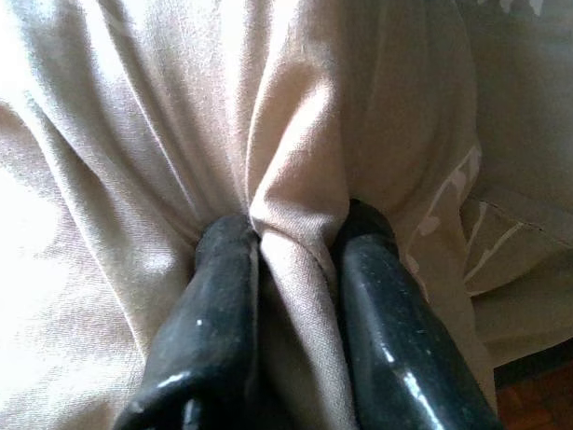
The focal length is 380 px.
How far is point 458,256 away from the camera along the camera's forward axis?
0.130 m

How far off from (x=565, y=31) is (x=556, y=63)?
0.62 inches

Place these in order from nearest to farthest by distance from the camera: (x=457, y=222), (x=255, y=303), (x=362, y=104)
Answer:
(x=255, y=303)
(x=362, y=104)
(x=457, y=222)

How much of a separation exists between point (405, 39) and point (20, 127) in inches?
3.74

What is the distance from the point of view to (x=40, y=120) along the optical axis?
0.081 meters

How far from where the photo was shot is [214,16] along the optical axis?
0.080m

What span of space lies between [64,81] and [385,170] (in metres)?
0.080

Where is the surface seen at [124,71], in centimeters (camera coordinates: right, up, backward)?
(-3.6, 3.2, -8.3)

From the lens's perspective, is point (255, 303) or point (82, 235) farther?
point (82, 235)

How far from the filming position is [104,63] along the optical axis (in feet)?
0.276

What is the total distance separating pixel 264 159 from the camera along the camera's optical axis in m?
0.082

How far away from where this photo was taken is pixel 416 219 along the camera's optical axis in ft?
0.380

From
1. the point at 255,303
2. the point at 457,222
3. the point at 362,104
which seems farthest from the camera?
the point at 457,222

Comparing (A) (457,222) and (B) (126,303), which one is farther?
(A) (457,222)

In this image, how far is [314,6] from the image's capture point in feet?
0.227

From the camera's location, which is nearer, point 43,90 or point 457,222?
point 43,90

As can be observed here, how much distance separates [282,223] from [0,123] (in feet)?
0.235

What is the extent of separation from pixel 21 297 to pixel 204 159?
0.181ft

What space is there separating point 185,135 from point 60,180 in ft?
0.094

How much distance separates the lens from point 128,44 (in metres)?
0.084

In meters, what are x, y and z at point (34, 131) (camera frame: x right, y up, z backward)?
(-0.055, 0.018, -0.082)

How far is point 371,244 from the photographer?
0.074 metres

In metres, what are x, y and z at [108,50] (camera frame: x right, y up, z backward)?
(-0.040, 0.037, -0.083)
